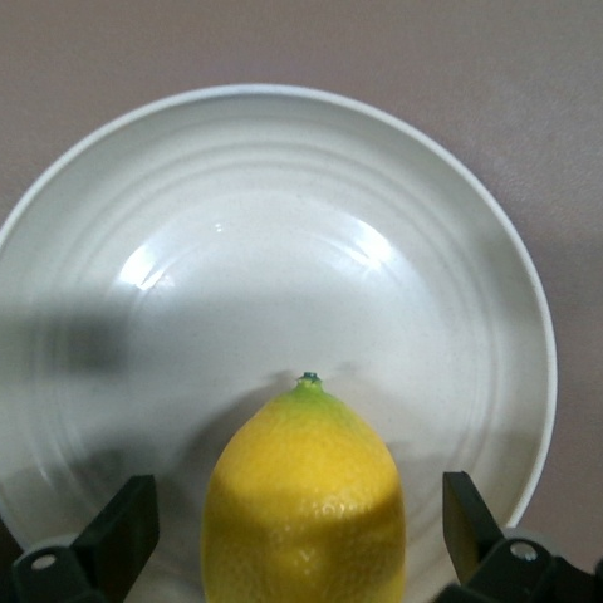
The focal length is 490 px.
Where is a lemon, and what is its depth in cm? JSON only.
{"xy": [304, 496], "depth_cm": 12.4}
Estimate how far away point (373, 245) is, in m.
0.172
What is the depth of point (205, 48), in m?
0.175
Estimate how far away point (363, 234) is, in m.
0.172
